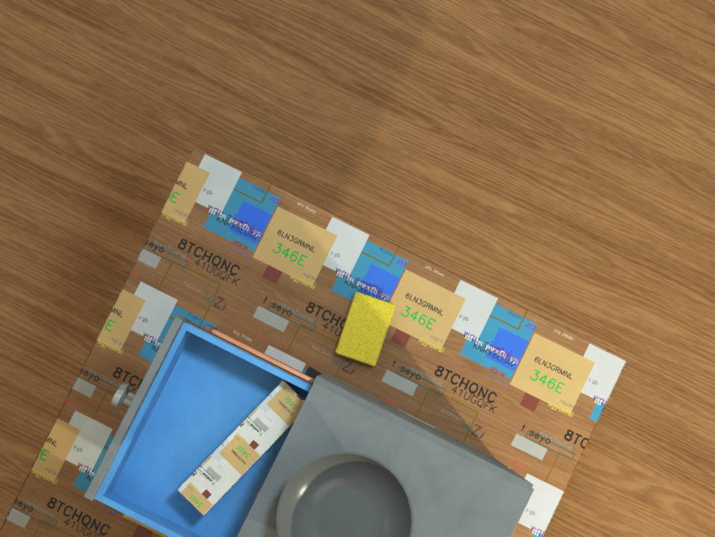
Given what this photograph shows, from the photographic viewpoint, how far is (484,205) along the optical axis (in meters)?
2.937

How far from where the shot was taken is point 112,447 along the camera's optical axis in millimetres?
1747

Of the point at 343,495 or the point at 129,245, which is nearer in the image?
the point at 343,495

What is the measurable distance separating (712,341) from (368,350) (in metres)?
1.040

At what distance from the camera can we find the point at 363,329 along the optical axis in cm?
219.9

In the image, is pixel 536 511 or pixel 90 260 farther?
pixel 90 260

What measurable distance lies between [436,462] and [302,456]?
172 millimetres

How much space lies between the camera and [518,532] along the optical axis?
86.66 inches

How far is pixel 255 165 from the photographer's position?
2943mm

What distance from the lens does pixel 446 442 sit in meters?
1.736

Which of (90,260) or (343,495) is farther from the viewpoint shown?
(90,260)

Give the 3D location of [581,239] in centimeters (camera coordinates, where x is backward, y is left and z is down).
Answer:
(-293.2, -48.7, -6.2)

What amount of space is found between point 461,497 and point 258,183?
0.734 metres

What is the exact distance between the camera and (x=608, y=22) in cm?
296.6

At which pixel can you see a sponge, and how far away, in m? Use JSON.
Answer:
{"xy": [365, 329], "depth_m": 2.199}

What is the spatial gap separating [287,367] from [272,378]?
31.1 cm

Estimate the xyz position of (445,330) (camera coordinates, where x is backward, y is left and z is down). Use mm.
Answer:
(-2224, -146, 101)

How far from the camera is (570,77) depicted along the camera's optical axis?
295.7 centimetres
